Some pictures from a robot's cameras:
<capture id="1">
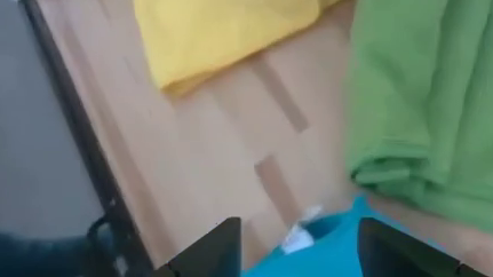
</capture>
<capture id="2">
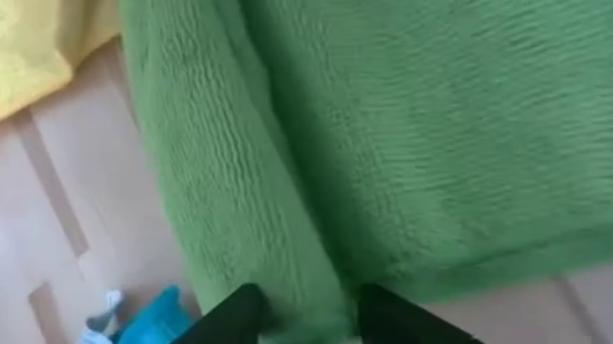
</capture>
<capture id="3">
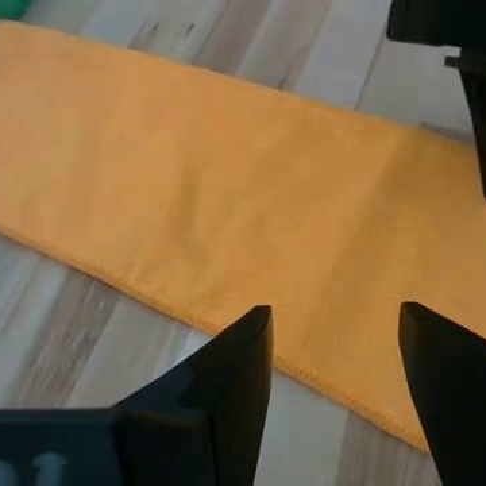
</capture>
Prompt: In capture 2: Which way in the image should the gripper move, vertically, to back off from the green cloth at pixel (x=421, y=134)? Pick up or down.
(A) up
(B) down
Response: (B) down

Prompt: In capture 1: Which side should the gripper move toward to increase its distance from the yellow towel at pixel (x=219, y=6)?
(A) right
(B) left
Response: (A) right

